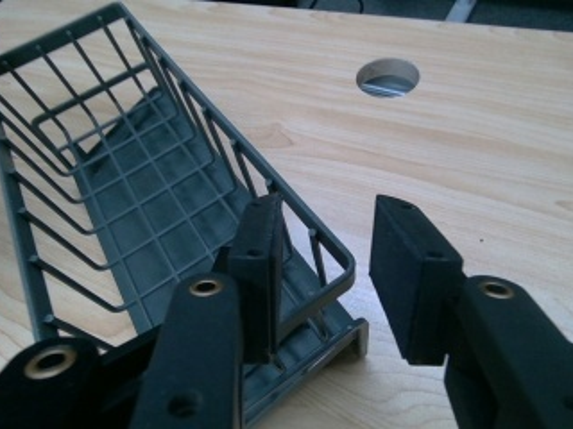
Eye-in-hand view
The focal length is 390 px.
Tell me how far into the scene the point at [63, 353] sits, measured from the camera. (in cm) Answer: 6.0
Measure how far the point at [72, 197] and the point at [507, 395] are from each other. (in cm) Answer: 30.9
How far from the camera would you say the point at [418, 38] is (cm)? Answer: 33.2
The point at [68, 254] from the point at [235, 106], distance (cm)? Answer: 16.8
How far off is the point at [68, 254] from whoever took this picture (cm)? Answer: 26.5
dist the point at [63, 353] to the point at [418, 38] (cm)? Answer: 35.5
If you measured from the camera, would the point at [507, 395] or the point at [414, 188] be closer? Answer: point at [507, 395]
